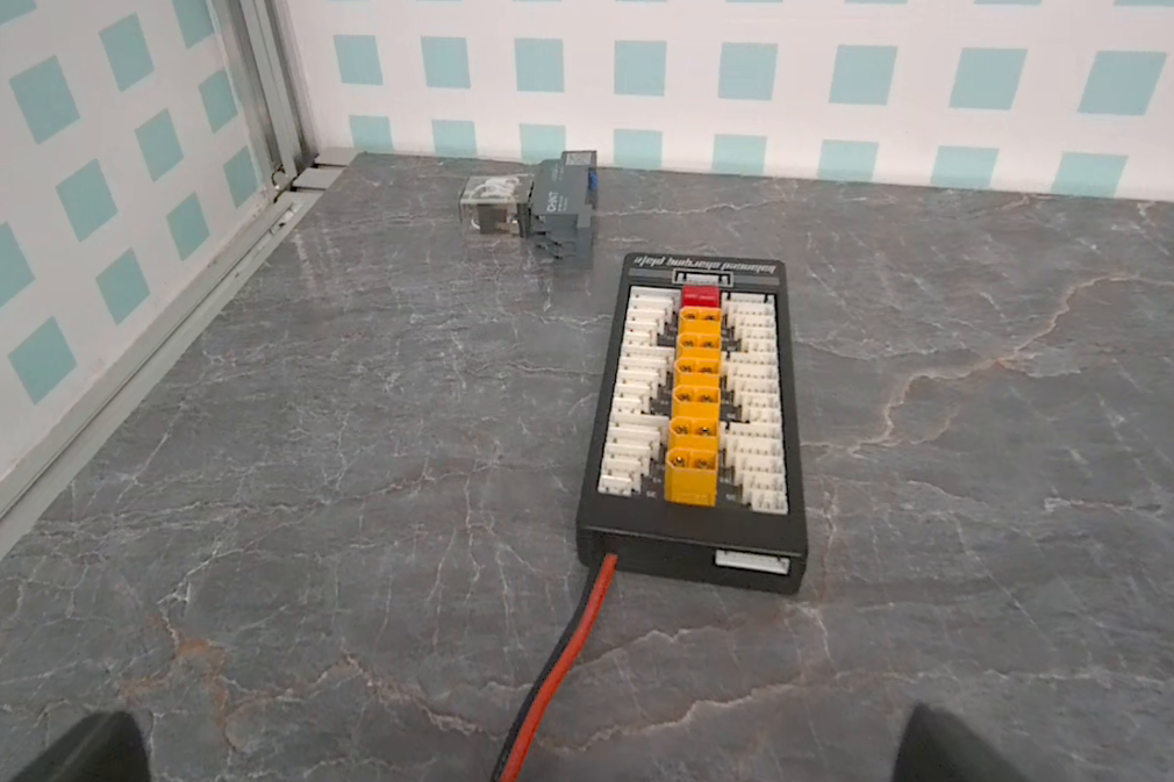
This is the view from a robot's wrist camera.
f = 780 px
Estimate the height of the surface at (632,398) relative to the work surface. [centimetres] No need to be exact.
2
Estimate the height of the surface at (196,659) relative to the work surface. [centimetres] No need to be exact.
0
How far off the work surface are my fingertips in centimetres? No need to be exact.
11
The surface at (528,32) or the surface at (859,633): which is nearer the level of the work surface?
surface at (859,633)
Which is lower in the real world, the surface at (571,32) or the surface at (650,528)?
surface at (650,528)
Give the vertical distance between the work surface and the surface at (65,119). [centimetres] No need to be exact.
7
